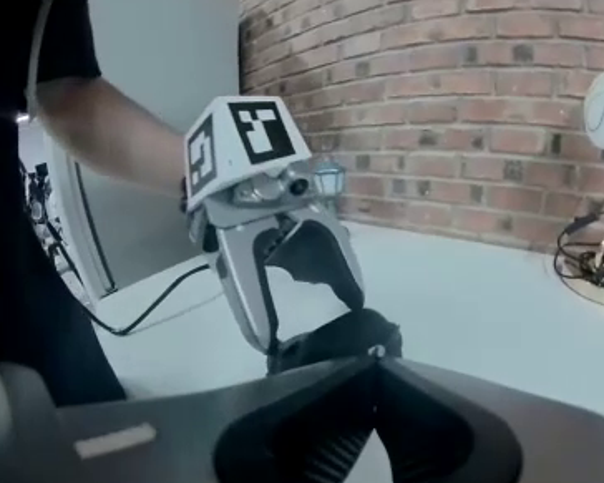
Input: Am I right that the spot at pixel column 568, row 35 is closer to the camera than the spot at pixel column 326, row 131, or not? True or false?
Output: True.
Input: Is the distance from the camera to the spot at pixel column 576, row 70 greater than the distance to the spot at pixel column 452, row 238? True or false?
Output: False.
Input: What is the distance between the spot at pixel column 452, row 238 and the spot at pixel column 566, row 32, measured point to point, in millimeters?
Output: It comes to 502 mm.
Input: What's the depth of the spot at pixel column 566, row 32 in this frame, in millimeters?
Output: 195 mm from the camera.
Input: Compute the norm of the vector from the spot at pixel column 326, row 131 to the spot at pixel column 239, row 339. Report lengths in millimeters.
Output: Close to 569 mm.
